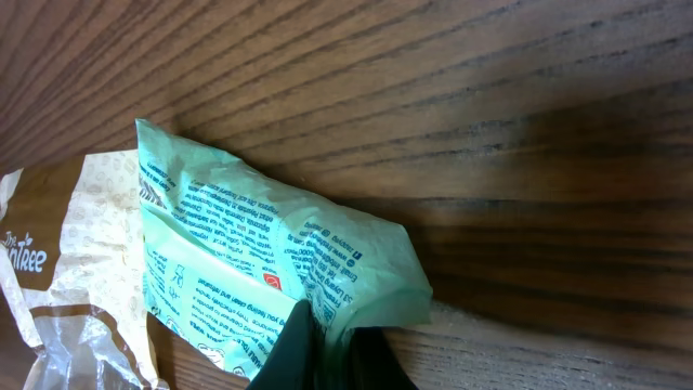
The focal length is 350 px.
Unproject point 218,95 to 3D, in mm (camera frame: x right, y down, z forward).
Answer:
(-46, -36, 128)

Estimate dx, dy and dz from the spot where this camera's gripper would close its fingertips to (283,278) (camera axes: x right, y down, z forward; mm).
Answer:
(-17, -10, 7)

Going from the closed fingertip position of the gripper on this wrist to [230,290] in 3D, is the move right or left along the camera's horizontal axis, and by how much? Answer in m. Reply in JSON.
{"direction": "left", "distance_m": 0.037}

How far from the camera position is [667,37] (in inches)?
2.66

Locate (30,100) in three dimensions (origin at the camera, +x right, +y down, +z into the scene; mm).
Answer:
(-182, -54, 202)

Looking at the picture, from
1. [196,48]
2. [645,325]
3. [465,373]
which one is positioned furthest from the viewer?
[196,48]

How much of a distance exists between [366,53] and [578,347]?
0.306ft

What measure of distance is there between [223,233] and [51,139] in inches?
6.40

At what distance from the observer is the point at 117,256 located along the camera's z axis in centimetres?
15.8

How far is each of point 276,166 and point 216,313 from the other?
2.13 inches

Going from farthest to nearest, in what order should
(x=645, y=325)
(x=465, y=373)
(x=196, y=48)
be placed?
(x=196, y=48)
(x=465, y=373)
(x=645, y=325)

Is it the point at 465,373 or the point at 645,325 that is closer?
the point at 645,325

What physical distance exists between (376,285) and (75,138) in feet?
0.62

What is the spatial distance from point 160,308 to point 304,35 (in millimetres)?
111

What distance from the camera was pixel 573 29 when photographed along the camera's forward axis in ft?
0.24

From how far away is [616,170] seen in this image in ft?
0.25

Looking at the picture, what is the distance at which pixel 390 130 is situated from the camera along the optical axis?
9.9cm

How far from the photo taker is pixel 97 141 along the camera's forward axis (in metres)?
0.17

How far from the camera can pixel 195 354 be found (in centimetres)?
16.8

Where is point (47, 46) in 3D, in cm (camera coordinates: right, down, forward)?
(-15.5, -7.7, 18.2)

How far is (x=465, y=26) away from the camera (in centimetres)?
8.5

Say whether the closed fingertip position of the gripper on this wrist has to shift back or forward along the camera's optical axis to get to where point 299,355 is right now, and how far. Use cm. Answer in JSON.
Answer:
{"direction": "back", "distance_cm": 2.9}

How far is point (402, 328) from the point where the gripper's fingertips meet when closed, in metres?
0.03

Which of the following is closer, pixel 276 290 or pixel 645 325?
pixel 645 325

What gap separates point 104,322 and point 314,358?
0.459 ft

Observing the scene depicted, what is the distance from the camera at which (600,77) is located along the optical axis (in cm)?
7.4
